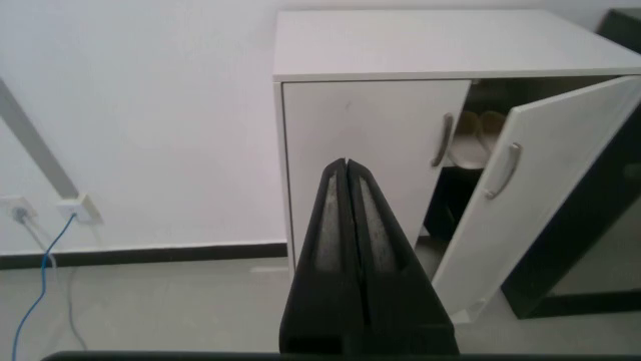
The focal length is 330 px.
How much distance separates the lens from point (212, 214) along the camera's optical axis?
0.947 metres

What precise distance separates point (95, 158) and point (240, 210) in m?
0.377

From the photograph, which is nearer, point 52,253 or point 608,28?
point 608,28

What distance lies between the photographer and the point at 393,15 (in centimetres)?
57.5

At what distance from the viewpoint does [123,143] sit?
0.763 meters

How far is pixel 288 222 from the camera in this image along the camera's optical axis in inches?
22.16

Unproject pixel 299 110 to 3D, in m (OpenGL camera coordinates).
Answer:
(-0.024, 0.097, -0.422)

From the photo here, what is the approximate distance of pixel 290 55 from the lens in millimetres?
427

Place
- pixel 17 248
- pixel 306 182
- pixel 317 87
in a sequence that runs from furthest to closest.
pixel 17 248, pixel 306 182, pixel 317 87

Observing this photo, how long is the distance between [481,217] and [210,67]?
57.2cm

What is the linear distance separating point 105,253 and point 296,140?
0.896 meters

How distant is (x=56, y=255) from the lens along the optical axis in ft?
3.327

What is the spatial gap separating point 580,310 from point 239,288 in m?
1.040

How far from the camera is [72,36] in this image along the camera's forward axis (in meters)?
0.602

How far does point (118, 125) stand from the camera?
0.730 m

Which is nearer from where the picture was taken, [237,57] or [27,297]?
[237,57]

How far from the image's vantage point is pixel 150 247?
102.3cm

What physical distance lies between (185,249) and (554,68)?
1.013 meters

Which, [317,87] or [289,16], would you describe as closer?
[317,87]

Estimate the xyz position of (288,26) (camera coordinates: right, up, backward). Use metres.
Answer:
(-0.048, 0.255, -0.521)

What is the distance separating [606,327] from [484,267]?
2.154ft

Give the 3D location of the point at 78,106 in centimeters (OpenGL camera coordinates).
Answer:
(-51.3, 16.9, -69.3)

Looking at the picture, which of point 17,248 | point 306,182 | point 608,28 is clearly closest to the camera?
point 306,182
